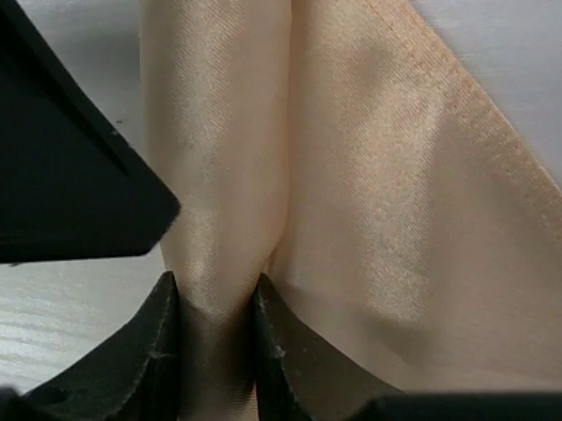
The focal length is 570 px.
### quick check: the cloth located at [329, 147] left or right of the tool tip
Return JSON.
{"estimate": "right"}

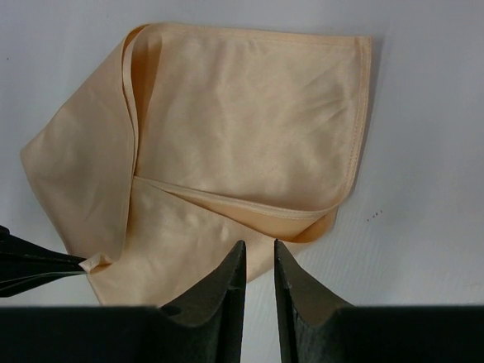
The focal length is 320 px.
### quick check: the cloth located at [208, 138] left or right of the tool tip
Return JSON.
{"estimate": "left"}

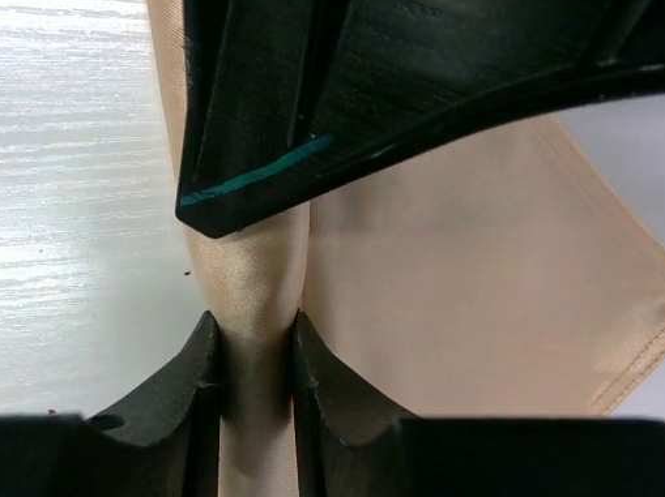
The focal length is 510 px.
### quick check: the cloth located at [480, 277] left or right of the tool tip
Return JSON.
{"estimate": "right"}

